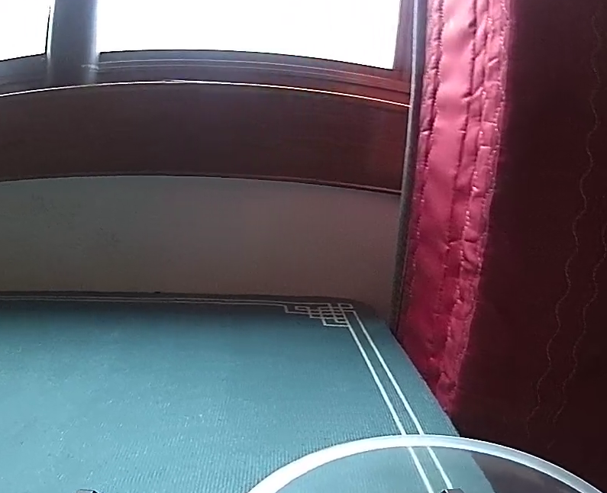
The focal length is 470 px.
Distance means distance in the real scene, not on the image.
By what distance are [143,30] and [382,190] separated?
419mm

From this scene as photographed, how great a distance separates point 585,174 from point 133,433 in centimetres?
36.9

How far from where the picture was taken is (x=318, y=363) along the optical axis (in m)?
0.412

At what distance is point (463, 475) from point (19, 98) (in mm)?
605

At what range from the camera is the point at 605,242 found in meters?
0.308

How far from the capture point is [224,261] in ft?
1.876

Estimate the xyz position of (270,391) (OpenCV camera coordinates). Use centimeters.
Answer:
(-2.5, 11.3, 35.4)

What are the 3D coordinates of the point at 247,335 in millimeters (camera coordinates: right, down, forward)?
(-56, 88, 461)

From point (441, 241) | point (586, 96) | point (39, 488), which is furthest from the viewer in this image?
point (441, 241)

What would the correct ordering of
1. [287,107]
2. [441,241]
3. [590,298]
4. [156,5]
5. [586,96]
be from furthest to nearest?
[156,5] → [287,107] → [441,241] → [590,298] → [586,96]

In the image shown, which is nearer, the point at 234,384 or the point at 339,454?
the point at 339,454

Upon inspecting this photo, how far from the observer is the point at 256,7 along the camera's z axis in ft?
2.102

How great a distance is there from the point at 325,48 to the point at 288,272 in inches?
13.81

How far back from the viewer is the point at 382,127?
55.1cm

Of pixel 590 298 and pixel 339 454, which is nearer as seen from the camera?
pixel 339 454

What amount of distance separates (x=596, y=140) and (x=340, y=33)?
467mm

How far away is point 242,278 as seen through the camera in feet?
1.901

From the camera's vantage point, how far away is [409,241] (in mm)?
479

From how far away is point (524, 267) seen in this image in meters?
0.317

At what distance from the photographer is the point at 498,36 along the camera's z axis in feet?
1.008

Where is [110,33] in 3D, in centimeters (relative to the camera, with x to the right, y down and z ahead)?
(-27.3, -33.6, 61.4)

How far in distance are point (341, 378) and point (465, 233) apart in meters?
0.159

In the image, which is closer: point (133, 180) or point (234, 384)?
point (234, 384)
